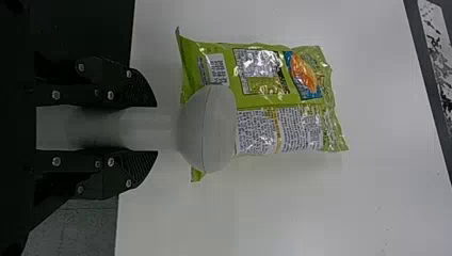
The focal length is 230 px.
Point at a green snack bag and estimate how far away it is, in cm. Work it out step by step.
Position in the image: (276, 77)
Edges: (260, 43), (265, 154)
Size in pixels = √((265 - 260)² + (154 - 43)²) = 111 px
Physical size ≈ 14.0 cm
Distance = focal length · physical size / size in pixels = 230 · 14.0 / 111 = 29.0 cm
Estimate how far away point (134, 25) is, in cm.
29.4
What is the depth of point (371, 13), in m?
0.497
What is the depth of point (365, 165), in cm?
38.0
